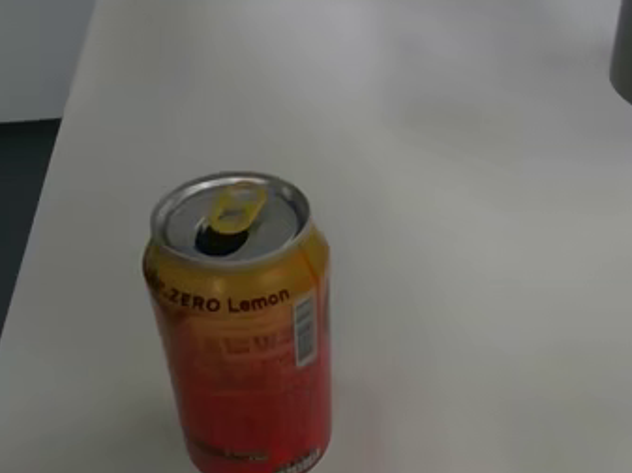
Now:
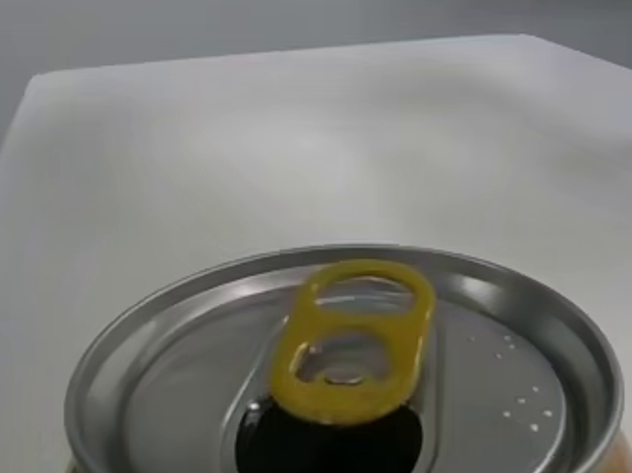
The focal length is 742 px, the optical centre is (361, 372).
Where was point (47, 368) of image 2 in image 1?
[128, 183]
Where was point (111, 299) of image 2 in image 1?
[172, 138]
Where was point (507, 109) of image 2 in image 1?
out of view
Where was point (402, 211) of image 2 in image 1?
[394, 88]
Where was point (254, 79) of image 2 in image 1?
out of view
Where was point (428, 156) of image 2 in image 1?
[433, 37]
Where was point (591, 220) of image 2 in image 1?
[534, 113]
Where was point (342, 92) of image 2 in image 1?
out of view
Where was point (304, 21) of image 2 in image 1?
out of view
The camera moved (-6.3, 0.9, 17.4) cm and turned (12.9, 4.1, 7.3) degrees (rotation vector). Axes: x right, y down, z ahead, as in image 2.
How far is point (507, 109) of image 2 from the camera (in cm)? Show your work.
In image 1: out of view, so can't triangulate
Depth ≈ 65.2 cm
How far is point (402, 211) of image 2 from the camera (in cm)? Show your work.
In image 1: (394, 88)
Lens distortion: small
Corrected for the turn = (394, 88) rotated by (-12.9, -4.1, -7.3) degrees = (316, 268)
Parallax in x = 316 − 402 = -86 px
Pixels from centre = 316 − 361 = -45 px
Depth = (focal length × move right − pixels from centre × move ahead) ÷ parallax = (742 × (-6.3) − (-45) × 17.4) ÷ (-86) = (-4674.6 − (-783)) ÷ (-86) = -3891.6 ÷ (-86) = 45.3 cm
